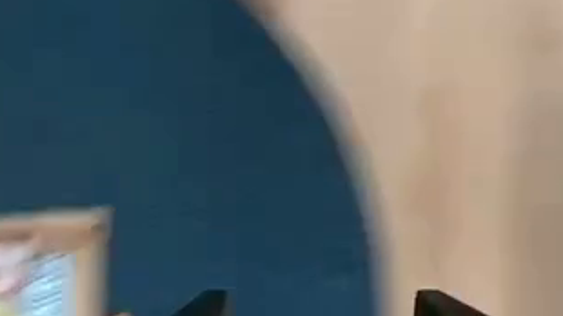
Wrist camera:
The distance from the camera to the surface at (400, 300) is 0.213 metres.
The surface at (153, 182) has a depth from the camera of 0.219 metres.
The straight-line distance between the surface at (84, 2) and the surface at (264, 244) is 0.122 metres.
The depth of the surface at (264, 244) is 0.215 metres.
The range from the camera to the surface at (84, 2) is 0.241 metres.
